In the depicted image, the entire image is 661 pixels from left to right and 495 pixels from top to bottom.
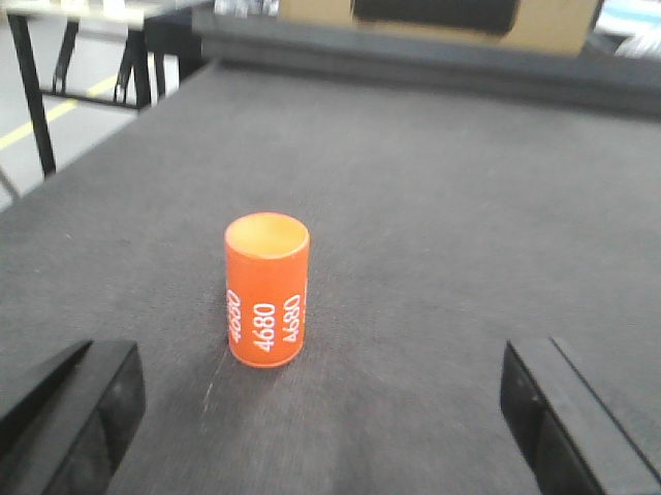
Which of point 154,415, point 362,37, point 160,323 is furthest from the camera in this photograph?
point 362,37

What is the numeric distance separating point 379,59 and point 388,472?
0.64 meters

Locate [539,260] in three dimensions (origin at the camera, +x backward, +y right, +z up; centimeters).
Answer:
(-41.2, 17.6, -2.6)

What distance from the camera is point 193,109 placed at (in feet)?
2.08

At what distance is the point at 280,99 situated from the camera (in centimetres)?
68.4

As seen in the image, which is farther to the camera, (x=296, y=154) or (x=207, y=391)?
(x=296, y=154)

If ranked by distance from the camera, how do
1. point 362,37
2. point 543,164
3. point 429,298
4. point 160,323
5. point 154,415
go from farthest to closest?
point 362,37 > point 543,164 > point 429,298 > point 160,323 > point 154,415

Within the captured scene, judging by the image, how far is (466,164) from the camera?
1.832ft

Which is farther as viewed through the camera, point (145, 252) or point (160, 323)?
point (145, 252)

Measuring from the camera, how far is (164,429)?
253mm

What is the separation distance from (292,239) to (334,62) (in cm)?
56.9

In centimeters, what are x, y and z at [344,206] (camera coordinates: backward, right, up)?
(-45.7, 2.3, 1.9)

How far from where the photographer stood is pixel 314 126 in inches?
24.18

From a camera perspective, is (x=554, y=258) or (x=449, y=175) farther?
(x=449, y=175)

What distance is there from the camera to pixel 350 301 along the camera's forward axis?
1.139 ft

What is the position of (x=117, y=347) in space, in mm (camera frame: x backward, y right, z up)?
(-108, -42, -25)

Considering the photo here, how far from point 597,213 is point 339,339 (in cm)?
31.6

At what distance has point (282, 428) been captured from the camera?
0.26 metres

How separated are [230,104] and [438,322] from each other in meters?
0.43

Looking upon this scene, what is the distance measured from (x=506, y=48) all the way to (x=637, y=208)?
1.087 feet

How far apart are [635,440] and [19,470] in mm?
93

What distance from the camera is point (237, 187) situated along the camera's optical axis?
47.2 cm

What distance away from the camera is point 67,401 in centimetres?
9.0
